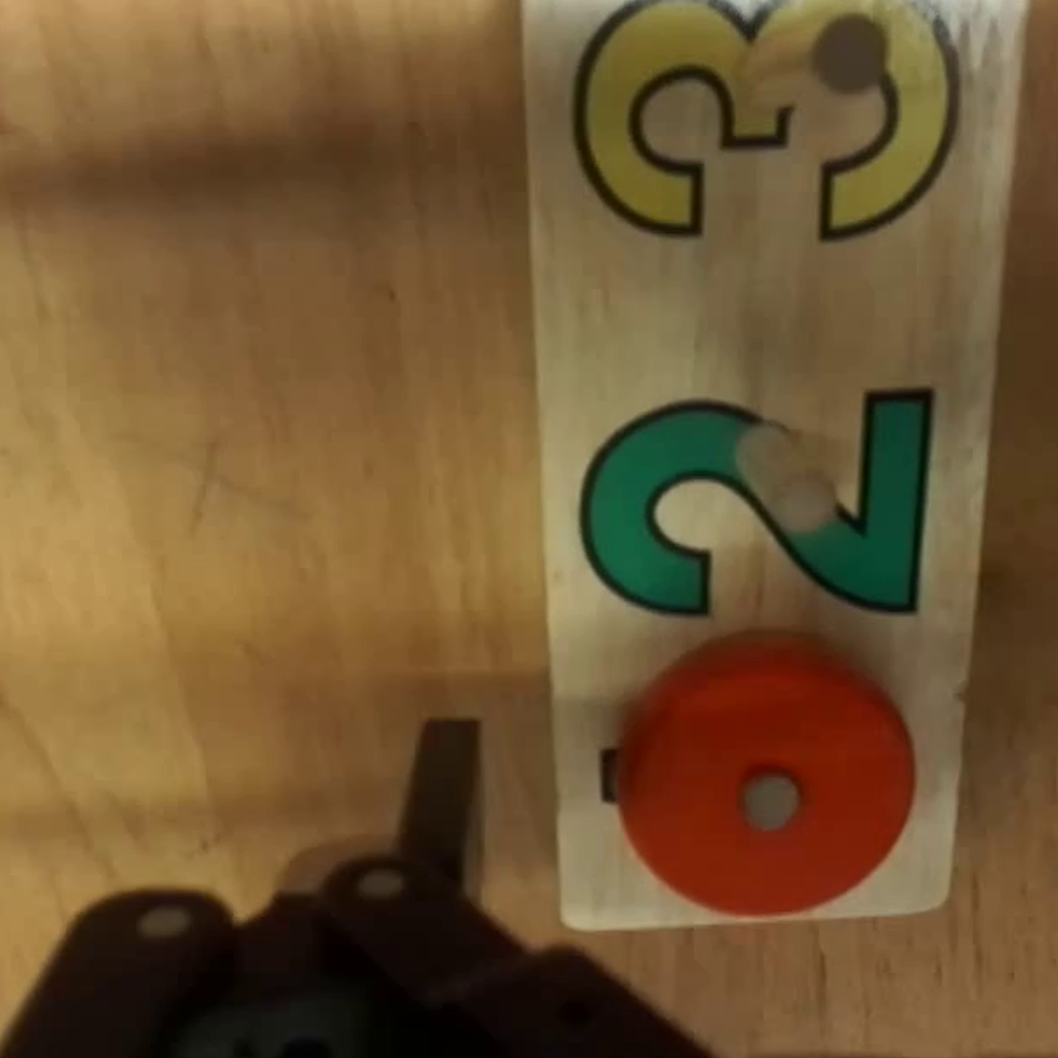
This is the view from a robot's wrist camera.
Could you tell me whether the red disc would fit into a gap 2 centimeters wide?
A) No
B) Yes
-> A)
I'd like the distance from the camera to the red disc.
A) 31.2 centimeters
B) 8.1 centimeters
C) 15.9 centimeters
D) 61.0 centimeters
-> C)
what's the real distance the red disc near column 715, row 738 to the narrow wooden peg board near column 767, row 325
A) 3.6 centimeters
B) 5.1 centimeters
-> B)
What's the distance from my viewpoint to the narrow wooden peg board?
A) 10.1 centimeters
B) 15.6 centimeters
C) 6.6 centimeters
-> B)
